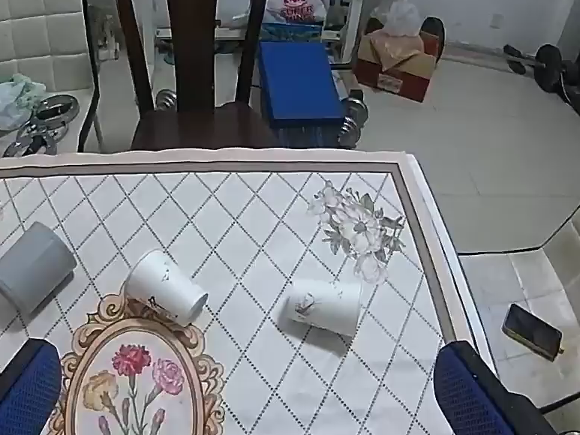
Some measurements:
Which direction, right or left, in the image should the grey cup at x=39, y=260 be carried to place it onto the white printed cup at x=314, y=304?
A. left
B. right
=> B
If you edit the photo so the white printed cup at x=314, y=304 and the grey cup at x=39, y=260 trade places, would the white printed cup at x=314, y=304 then be on the left or right of the grey cup at x=39, y=260?
A. right
B. left
=> B
